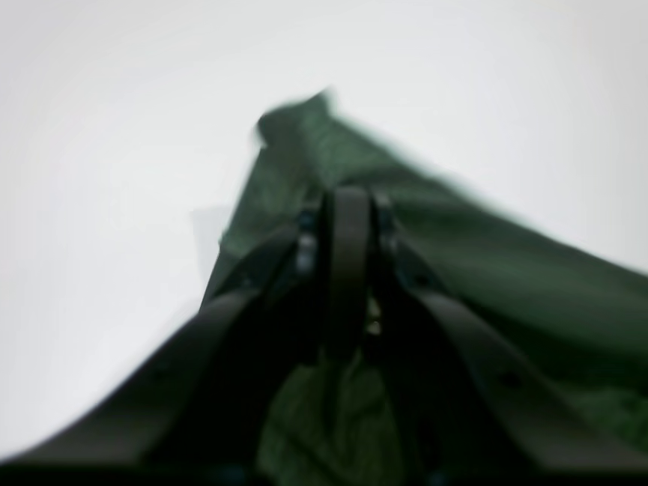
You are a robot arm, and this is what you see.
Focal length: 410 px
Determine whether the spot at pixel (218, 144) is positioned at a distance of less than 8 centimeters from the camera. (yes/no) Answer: No
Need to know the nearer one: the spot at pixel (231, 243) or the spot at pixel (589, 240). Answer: spot at pixel (231, 243)
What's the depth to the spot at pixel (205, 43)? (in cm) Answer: 21.4
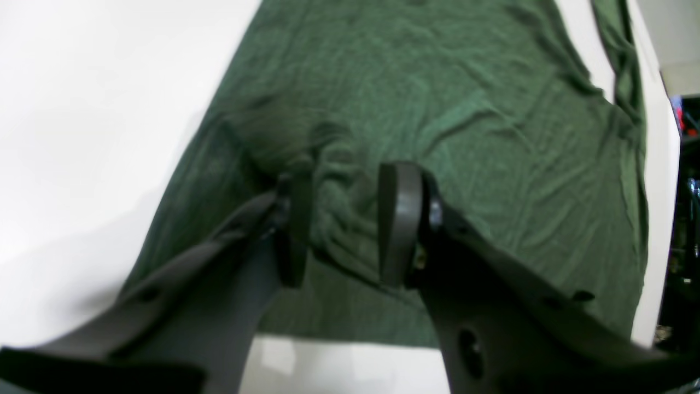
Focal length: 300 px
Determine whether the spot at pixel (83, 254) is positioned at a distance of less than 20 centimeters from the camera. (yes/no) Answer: Yes
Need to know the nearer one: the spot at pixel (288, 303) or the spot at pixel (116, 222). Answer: spot at pixel (116, 222)
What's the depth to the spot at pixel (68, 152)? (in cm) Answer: 10.6
